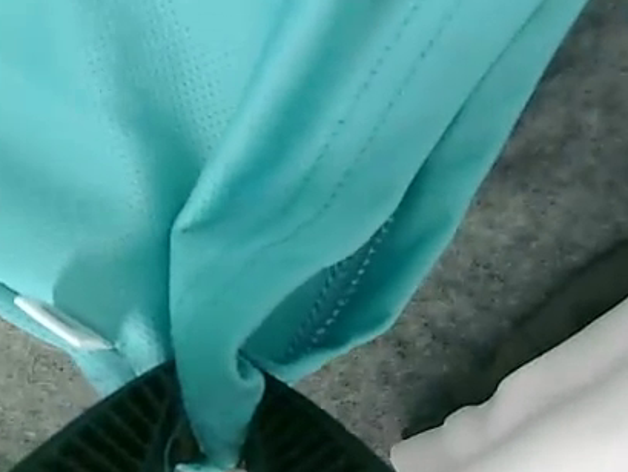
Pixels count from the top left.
Input: what depth is the spot at [191, 460] at
Tell me briefly.
Output: I'd estimate 117 millimetres.
Input: what is distance of the teal shirt at [218, 94] to the camera
Tell me briefly.
Output: Looks like 144 millimetres.
Input: How far is the white shirt at [616, 417] from me, looking through this camera? Tell me briefly.
Output: Roughly 144 millimetres from the viewpoint.
Input: Less than 190 millimetres from the camera: is that where the spot at [326, 134] is? Answer yes or no.
Output: Yes
